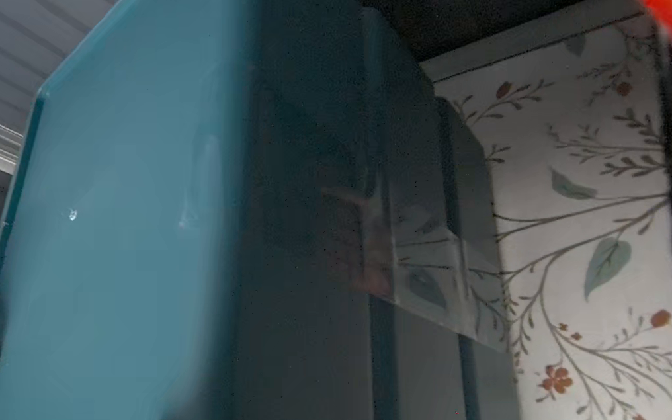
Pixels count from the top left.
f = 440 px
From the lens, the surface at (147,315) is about 115 millimetres away.
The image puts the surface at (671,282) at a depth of 255 millimetres.
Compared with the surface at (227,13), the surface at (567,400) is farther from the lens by 118 millimetres.
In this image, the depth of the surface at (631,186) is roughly 278 millimetres.
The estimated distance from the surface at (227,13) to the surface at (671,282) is 238 millimetres.
